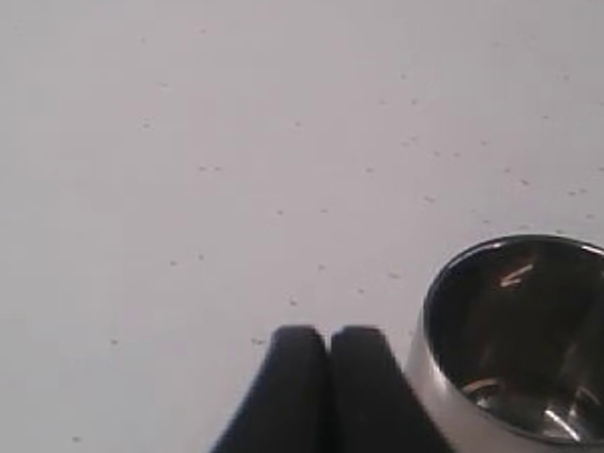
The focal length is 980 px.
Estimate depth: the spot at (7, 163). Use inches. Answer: 15.9 in
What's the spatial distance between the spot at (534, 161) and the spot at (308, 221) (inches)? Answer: 4.0 in
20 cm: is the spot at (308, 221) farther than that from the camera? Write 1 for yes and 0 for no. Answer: 1
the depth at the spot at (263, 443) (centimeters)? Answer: 9.0 cm
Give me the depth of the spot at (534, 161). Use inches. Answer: 16.1 in
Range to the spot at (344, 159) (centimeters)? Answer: 40.8 cm
